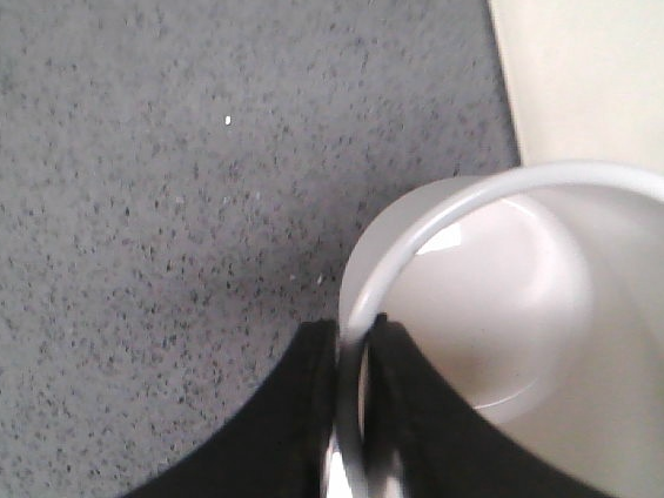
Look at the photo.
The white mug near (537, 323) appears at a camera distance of 18.9cm.
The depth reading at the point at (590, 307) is 17.7cm.
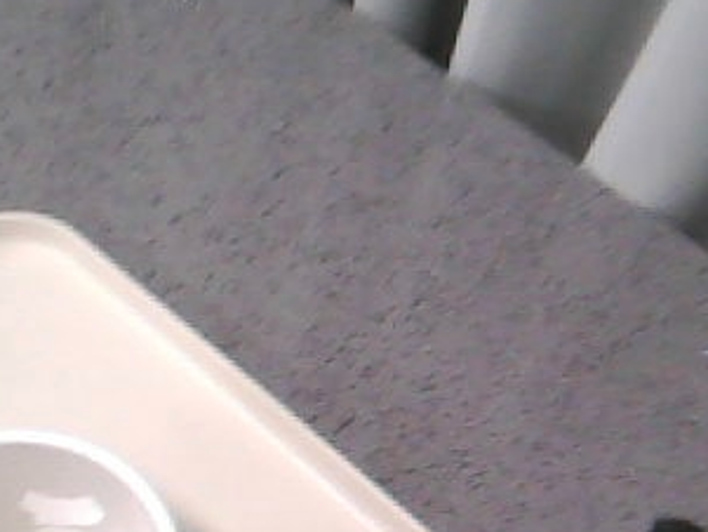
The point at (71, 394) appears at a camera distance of 44.2cm.
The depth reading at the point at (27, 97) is 52.8cm.
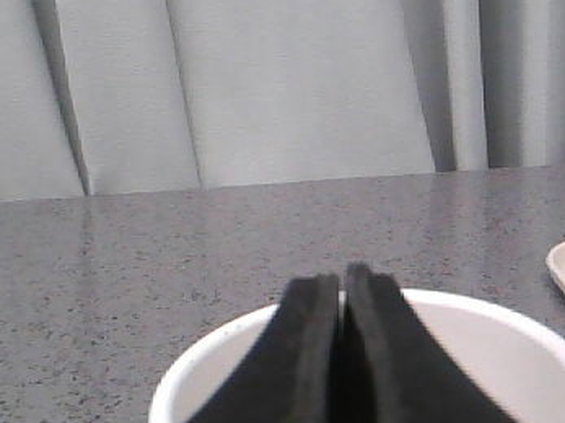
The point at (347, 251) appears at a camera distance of 49.5cm.
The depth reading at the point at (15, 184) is 65.5cm.
